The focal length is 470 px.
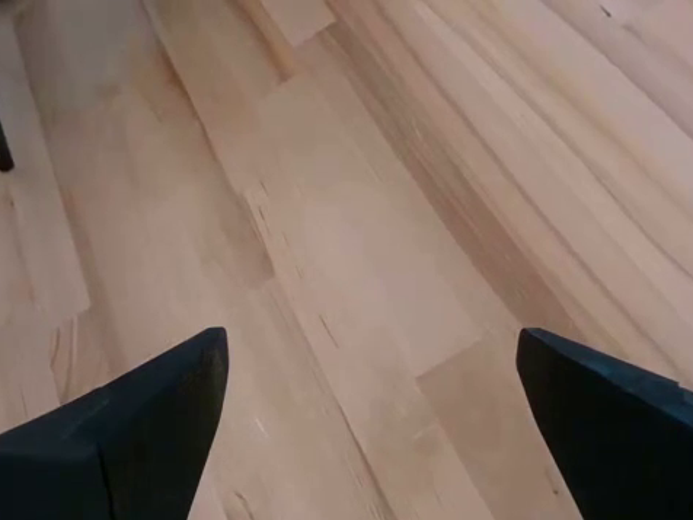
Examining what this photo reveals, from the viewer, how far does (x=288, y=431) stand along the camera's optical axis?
0.28 meters

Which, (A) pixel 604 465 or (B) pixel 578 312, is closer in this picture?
(A) pixel 604 465

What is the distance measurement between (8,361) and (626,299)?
0.43m

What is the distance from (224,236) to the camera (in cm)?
34.0

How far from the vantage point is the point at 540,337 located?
10.0 centimetres

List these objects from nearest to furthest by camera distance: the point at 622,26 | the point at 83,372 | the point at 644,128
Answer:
the point at 644,128 → the point at 622,26 → the point at 83,372

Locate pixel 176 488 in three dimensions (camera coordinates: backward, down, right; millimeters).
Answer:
(-79, 39, -29)

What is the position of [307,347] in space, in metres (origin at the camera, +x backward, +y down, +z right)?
(-0.298, 0.055, -0.025)

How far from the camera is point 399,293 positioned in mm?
294

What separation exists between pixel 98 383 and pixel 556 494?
299 mm

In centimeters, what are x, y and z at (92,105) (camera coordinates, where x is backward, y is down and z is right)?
(-42.2, -14.0, -23.1)

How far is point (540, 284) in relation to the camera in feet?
0.90

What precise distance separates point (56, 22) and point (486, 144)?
455mm

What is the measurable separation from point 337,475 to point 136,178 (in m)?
0.28

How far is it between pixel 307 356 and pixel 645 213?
0.22 m

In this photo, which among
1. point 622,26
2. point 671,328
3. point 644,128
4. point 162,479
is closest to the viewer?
point 162,479

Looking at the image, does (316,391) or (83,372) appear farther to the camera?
(83,372)

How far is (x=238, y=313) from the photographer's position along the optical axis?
0.32 m

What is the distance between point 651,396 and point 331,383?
22.9 cm

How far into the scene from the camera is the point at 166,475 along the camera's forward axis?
7.5cm

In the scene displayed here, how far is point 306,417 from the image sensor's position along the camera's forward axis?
28.4 cm

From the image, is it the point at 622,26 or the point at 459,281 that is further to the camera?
the point at 622,26

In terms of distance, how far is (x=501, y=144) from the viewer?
308 mm
